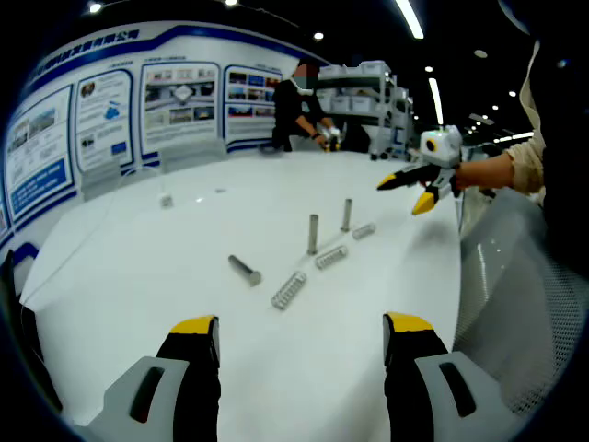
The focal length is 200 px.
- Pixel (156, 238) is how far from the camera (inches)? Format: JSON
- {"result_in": 11.5}
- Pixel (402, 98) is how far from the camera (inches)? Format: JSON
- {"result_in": 98.1}
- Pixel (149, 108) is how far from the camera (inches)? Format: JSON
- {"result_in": 49.8}
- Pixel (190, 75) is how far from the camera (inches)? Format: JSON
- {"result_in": 55.6}
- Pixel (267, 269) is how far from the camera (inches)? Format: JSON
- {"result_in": 9.6}
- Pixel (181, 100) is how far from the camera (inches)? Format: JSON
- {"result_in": 59.0}
